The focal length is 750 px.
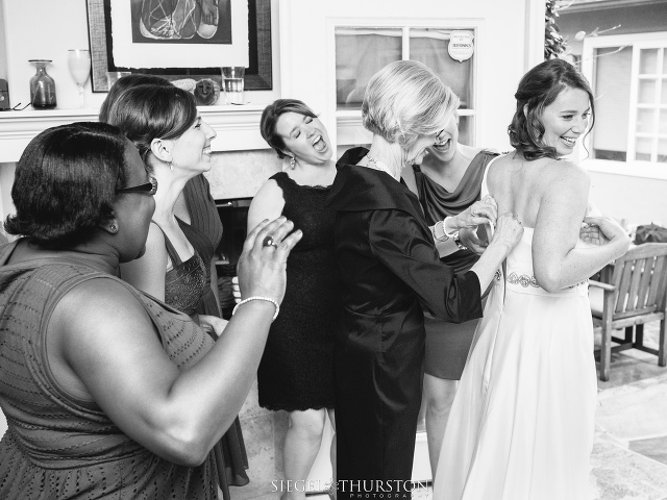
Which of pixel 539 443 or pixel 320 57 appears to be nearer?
pixel 539 443

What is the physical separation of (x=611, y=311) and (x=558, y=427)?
292cm

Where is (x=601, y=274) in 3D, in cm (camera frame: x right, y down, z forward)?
(204, 19, 565)

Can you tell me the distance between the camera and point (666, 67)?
911 centimetres

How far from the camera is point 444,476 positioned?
275 cm

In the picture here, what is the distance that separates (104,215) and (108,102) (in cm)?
89

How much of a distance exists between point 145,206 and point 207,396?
15.1 inches

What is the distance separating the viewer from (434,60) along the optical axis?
3356 mm

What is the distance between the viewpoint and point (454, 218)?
2511 millimetres

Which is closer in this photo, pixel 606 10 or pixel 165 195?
pixel 165 195

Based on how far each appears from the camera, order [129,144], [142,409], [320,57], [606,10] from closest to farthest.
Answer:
1. [142,409]
2. [129,144]
3. [320,57]
4. [606,10]

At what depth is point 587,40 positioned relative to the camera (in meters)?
9.86

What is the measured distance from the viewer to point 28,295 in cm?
123

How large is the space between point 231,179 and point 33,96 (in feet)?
2.91

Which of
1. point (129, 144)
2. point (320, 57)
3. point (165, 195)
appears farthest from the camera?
point (320, 57)

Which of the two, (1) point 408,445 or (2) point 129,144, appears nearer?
(2) point 129,144

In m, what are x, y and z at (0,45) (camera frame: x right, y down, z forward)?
(-1.32, -0.81, 3.00)

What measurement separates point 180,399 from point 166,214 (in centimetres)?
114

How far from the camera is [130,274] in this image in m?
1.97

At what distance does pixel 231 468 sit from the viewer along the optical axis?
2.74 meters

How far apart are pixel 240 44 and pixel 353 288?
154 cm

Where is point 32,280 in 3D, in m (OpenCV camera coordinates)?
(-0.49, 0.05, 1.23)

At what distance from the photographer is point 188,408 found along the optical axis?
3.67 ft
